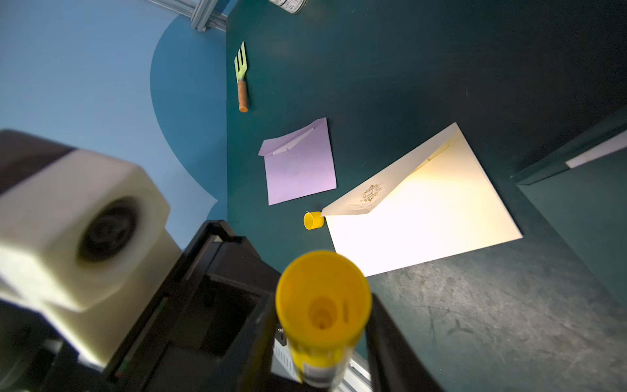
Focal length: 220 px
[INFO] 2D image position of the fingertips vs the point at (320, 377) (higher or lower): higher
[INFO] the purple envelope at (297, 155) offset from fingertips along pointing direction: 33.5 cm
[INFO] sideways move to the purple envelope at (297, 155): left: 3.9 cm
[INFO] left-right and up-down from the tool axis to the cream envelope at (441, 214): right: 12.8 cm / down: 4.3 cm
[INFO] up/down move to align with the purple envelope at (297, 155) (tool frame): down: 5.5 cm
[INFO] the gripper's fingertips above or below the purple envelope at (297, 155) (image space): below
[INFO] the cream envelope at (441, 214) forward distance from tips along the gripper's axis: 13.3 cm
